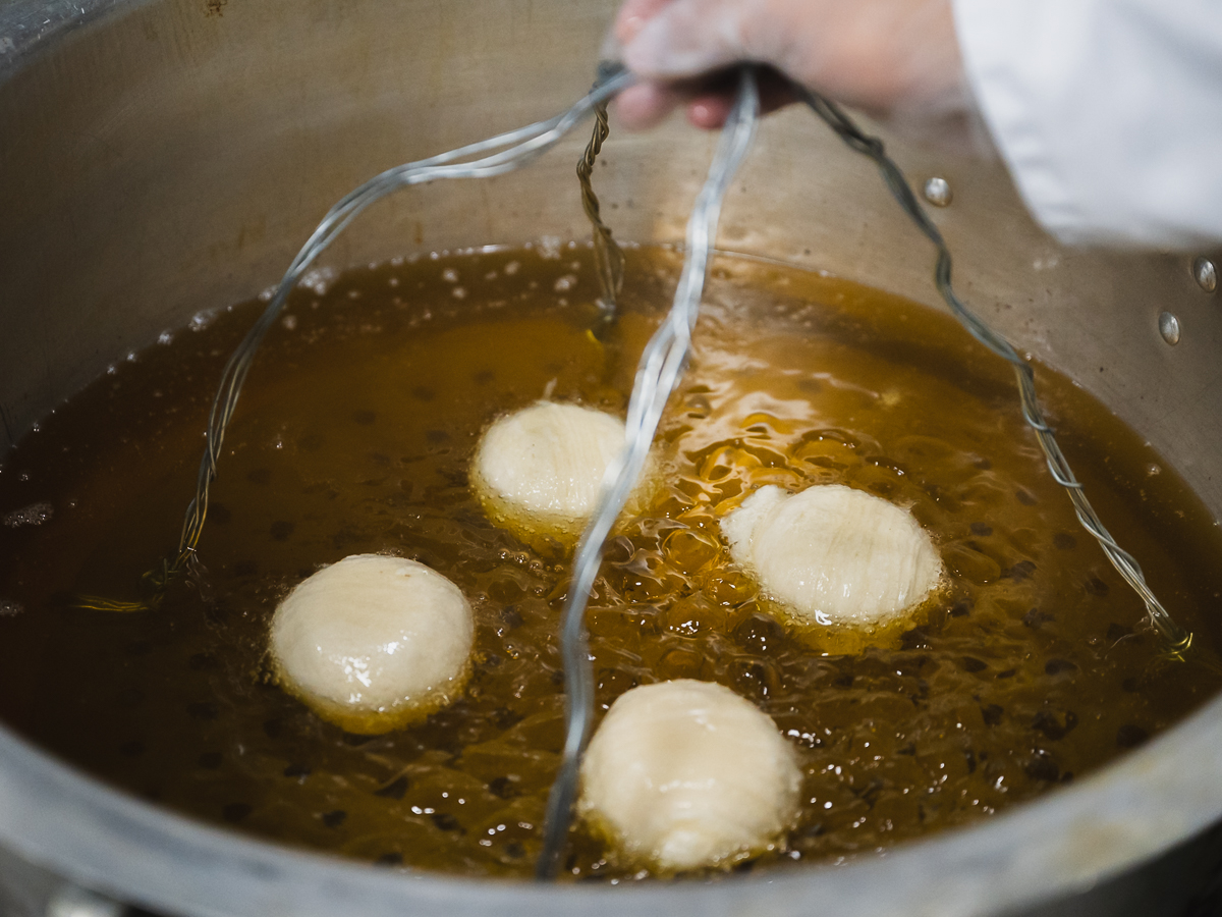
### Where along the depth axis is the round dough bun @ 688,776, counting from the camera (mm)? Return JSON.
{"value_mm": 718}

### Work out how far the point at 1026,41 is from the camera's viewpoint. Measure in mm. Return JSON.
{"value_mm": 650}

### Determine whether the twisted metal wire @ 633,459 is positioned at a distance of less than 500 mm from the camera. Return JSON.
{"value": false}

### Depth reading at the point at 105,417 (mm)? Return JSON.
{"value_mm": 940}

